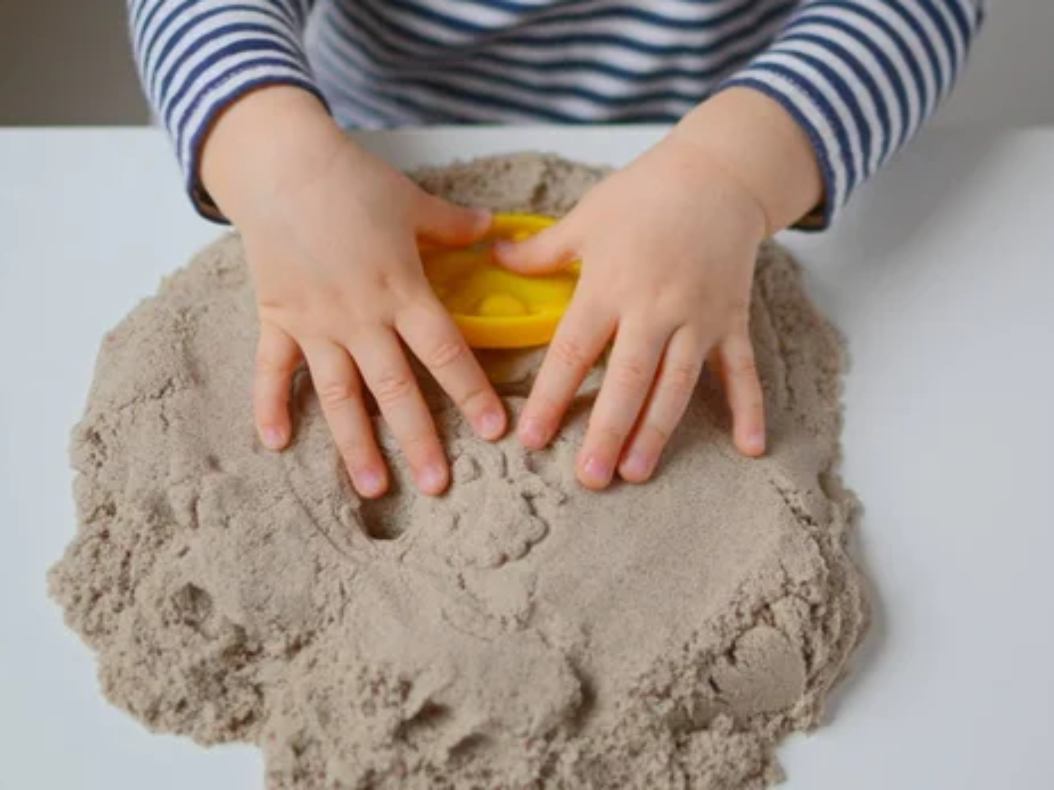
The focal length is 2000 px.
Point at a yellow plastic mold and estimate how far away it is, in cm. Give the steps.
Pixel: (499, 290)
Opposite edges: (422, 251), (561, 317)
Apparent span = sqrt((561 - 422)^2 + (317 - 251)^2) = 154 px
Physical span: about 4.6 cm
Distance from the camera = focal length * physical span / apparent span = 2000 * 4.6 / 154 = 59.7 cm
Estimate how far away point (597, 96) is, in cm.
77.3
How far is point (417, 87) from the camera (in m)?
0.783
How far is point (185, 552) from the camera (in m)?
0.540
